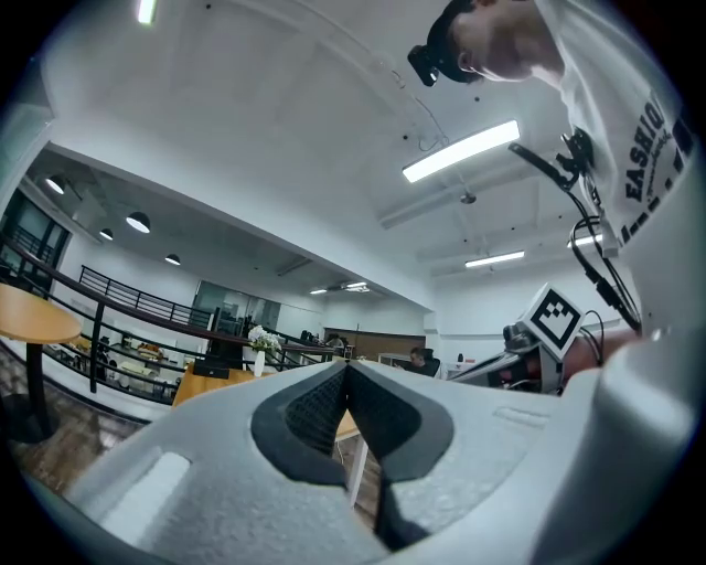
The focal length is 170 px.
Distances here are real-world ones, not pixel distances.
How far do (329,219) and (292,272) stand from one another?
4760 millimetres

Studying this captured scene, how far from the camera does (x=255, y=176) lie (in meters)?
1.70

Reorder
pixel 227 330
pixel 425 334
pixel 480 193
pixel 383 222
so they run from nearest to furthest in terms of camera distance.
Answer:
1. pixel 480 193
2. pixel 383 222
3. pixel 425 334
4. pixel 227 330

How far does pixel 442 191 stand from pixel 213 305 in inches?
318.57

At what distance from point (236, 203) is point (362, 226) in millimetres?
2026

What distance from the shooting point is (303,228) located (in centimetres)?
208.5

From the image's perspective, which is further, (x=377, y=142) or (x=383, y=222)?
(x=383, y=222)

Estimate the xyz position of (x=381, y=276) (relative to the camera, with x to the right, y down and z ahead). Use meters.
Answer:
(0.574, -0.065, 3.039)

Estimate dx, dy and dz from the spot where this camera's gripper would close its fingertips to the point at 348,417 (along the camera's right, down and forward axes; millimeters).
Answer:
(-19, 729, 679)

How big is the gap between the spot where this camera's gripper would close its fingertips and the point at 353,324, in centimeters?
669.5

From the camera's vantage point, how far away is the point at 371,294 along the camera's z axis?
21.397ft

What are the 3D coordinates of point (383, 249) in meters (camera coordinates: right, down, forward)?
(0.663, -0.598, 3.250)

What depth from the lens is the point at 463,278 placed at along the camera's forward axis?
435.1 centimetres

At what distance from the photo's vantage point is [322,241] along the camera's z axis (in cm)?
225.8

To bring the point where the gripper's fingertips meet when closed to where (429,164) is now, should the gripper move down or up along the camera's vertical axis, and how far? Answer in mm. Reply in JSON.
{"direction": "up", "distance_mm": 1222}

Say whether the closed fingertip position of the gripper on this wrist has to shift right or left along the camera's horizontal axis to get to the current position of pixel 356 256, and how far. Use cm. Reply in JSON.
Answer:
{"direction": "right", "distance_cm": 10.4}

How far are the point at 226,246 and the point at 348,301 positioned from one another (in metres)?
5.27

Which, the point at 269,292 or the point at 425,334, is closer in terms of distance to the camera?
the point at 425,334

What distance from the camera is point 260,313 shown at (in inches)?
252.76

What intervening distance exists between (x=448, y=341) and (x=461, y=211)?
11.722 feet

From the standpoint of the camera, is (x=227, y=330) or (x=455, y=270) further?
(x=227, y=330)

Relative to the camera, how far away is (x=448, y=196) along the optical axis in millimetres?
2440

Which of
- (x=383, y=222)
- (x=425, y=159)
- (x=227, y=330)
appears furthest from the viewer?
(x=227, y=330)

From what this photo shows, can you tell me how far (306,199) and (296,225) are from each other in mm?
487

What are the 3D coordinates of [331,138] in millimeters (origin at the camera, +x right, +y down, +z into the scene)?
(-274, -2108, 2038)

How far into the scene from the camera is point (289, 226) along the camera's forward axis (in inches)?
76.39

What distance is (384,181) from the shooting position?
2.61 meters
